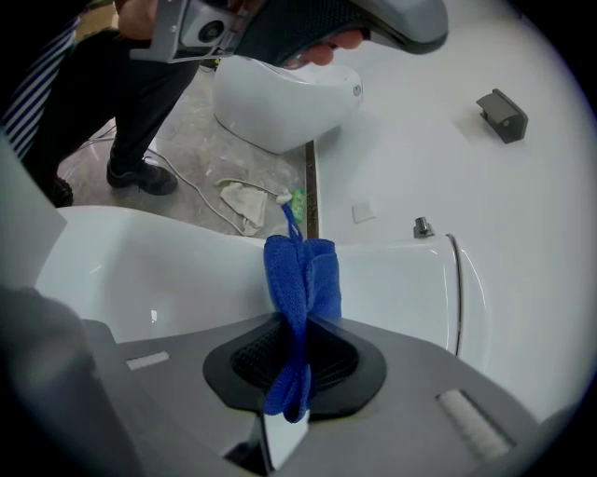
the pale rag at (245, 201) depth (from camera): 61 cm
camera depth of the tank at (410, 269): 17 cm
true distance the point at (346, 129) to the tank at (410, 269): 98 cm
